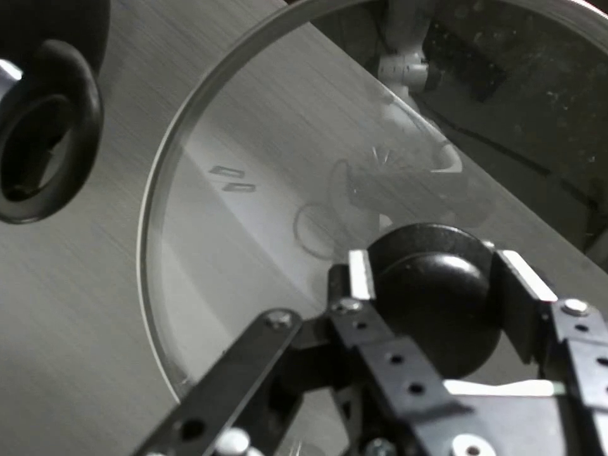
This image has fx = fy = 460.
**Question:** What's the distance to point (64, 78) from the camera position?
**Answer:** It's about 20.5 cm away.

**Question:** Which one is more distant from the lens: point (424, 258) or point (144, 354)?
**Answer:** I'd go with point (144, 354).

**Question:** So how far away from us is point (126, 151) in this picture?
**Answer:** It's about 31.8 cm away.

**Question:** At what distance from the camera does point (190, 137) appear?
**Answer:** Maybe 20.7 cm.

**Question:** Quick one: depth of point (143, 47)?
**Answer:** 31.0 cm, roughly.

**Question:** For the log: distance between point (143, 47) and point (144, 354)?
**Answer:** That's roughly 20.3 cm.

